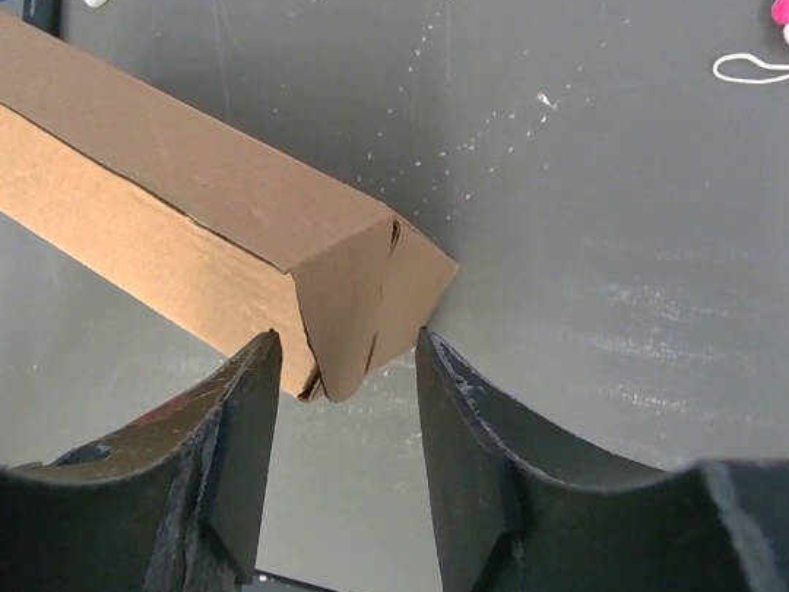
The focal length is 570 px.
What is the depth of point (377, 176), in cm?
35.5
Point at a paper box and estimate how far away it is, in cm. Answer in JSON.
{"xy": [181, 244], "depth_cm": 16.2}
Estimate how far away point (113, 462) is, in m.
0.070
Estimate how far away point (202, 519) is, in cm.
7.4
